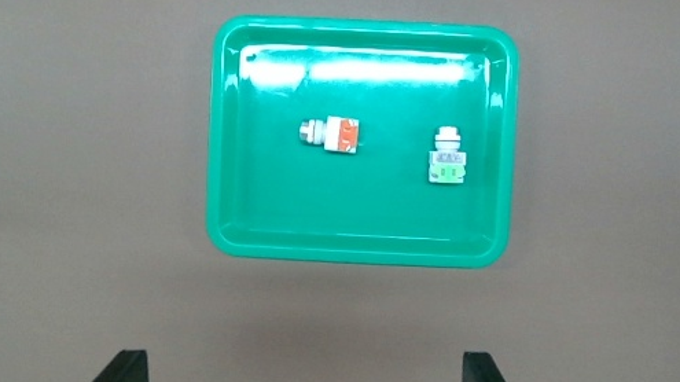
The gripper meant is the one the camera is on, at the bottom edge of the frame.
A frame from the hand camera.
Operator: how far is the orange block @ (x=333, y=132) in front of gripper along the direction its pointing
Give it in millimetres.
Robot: 431
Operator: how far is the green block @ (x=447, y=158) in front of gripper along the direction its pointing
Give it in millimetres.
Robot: 420
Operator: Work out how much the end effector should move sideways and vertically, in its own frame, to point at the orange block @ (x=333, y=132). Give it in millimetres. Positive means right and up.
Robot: (1, 58)
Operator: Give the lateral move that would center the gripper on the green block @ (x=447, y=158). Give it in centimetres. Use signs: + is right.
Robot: 12.5
